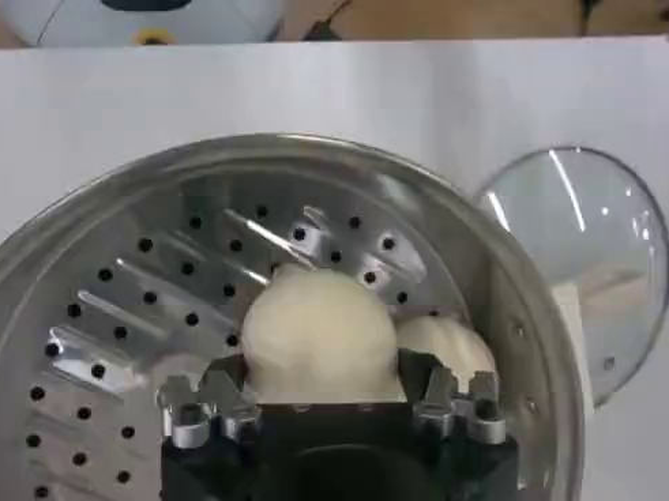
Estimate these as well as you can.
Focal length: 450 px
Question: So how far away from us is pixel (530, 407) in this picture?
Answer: Approx. 254 mm.

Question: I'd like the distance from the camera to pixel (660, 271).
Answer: Approx. 535 mm.

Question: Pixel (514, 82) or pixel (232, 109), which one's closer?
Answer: Pixel (232, 109).

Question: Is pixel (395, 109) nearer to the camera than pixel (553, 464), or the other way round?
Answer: Pixel (553, 464).

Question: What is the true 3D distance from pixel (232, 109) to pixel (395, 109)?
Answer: Approx. 156 mm.

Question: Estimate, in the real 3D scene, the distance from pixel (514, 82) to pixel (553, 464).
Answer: Approx. 382 mm.

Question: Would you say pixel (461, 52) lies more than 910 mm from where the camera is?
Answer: No.

